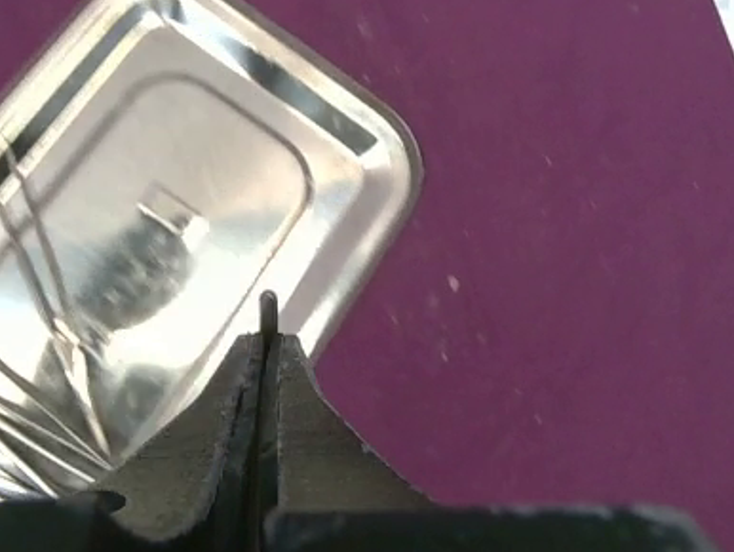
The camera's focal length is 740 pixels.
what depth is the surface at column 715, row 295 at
Around 37.1 cm
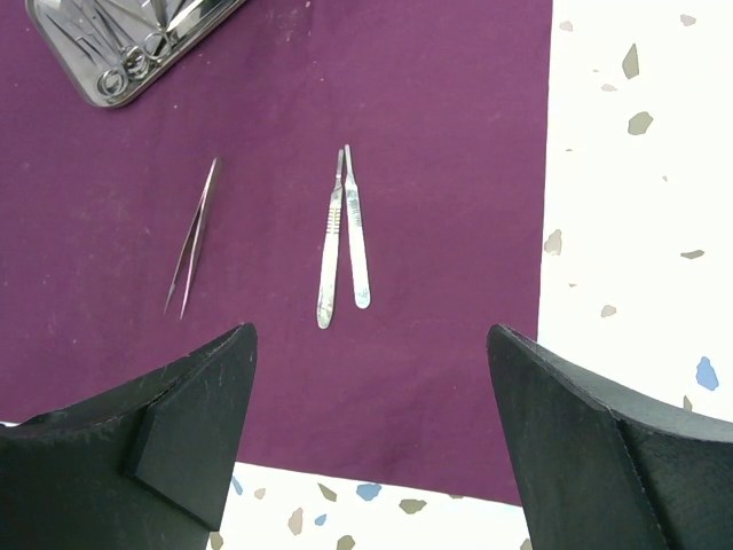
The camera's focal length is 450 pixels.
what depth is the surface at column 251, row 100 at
Around 36.3 cm
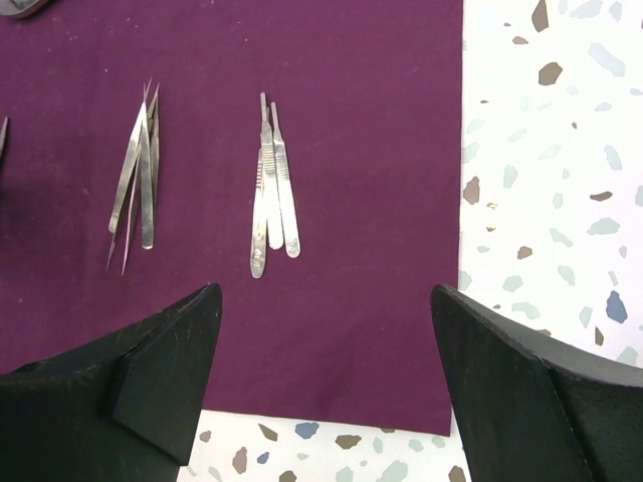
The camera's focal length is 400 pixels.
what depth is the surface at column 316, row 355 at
Around 29.7 cm
